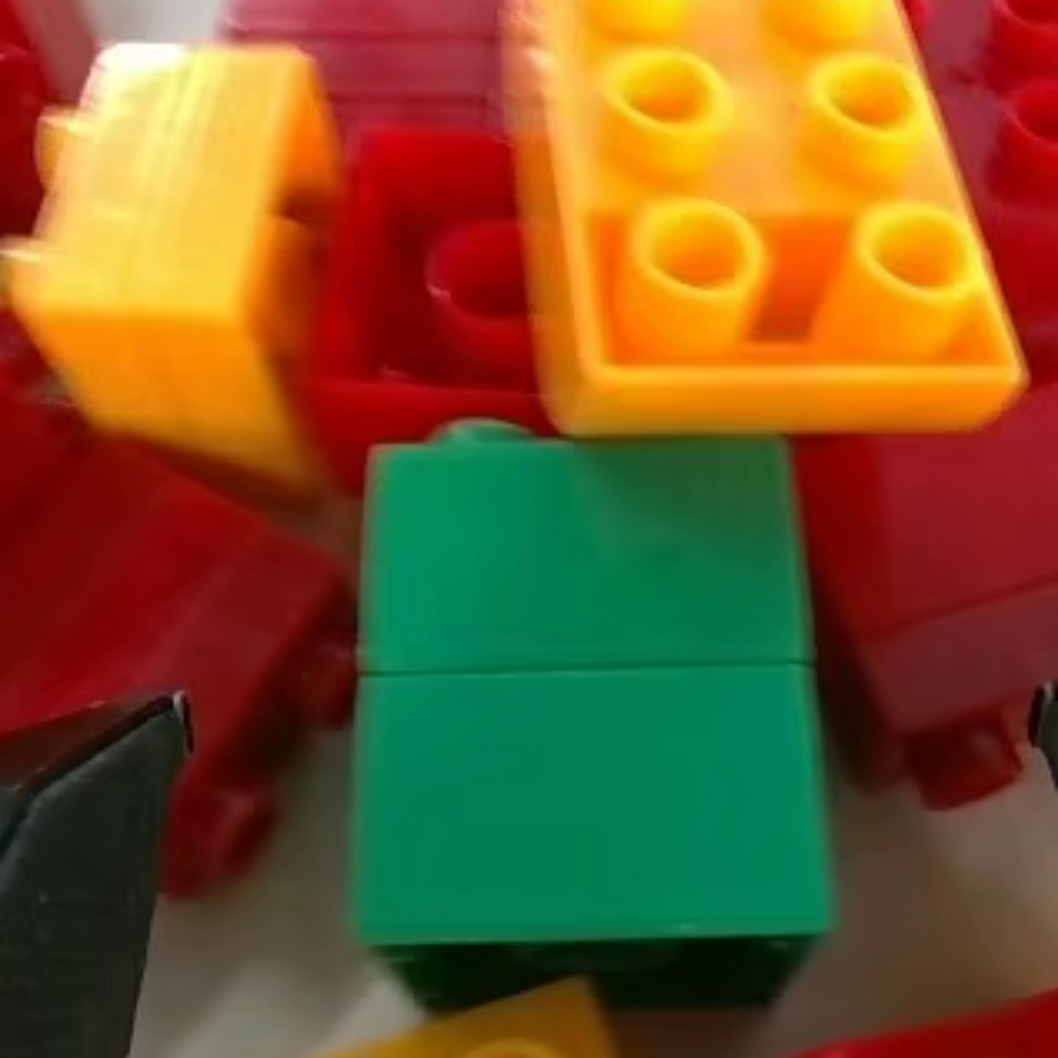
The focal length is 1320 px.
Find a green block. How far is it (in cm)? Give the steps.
Location: (518, 555)
Endpoints: (366, 551), (799, 540)
Span in pixels = sqrt((799 - 366)**2 + (551 - 540)**2) = 433 px
Real span ~ 3.3 cm
Distance = focal length * real span / span in pixels = 1320 * 3.3 / 433 = 10.1 cm
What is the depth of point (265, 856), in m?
0.116
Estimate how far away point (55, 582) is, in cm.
11.5
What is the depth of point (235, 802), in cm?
11.2
